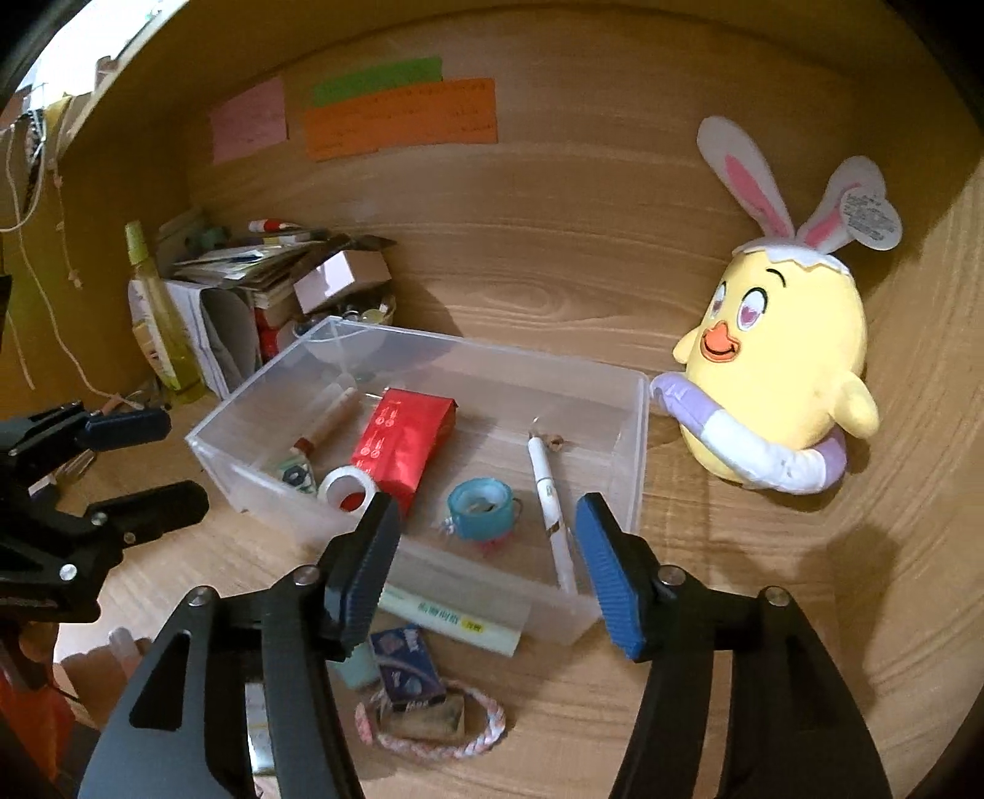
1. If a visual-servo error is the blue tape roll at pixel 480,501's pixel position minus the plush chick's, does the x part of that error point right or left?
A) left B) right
A
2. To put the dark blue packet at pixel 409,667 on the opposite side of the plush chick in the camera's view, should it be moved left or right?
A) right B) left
A
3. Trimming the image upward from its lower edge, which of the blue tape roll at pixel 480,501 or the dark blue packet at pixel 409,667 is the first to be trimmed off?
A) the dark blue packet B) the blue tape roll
A
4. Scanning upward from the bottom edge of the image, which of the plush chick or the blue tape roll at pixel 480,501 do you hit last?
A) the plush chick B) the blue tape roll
A
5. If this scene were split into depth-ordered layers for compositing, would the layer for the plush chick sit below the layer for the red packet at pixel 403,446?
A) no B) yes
A
